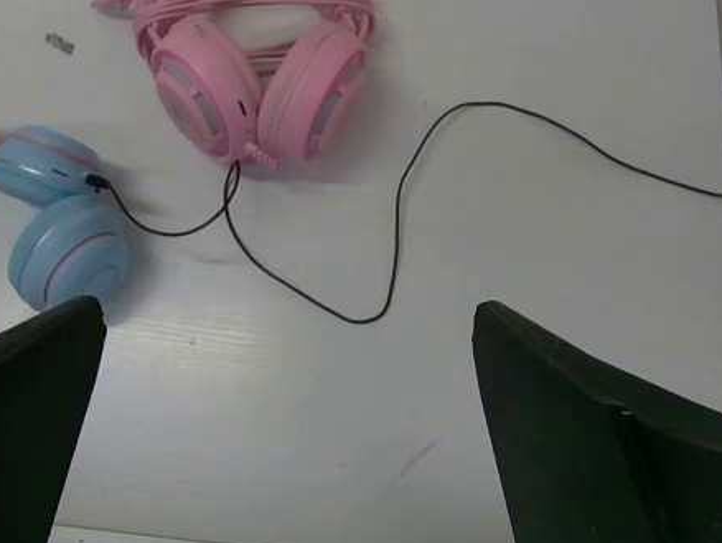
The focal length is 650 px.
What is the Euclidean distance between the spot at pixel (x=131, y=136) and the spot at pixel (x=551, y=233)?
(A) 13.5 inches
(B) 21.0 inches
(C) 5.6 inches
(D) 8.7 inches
(A)
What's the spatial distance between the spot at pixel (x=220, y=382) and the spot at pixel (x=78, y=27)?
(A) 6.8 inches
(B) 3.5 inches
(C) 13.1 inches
(C)
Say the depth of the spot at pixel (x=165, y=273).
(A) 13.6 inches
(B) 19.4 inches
(B)
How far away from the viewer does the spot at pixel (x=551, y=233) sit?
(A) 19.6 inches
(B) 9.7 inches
(A)
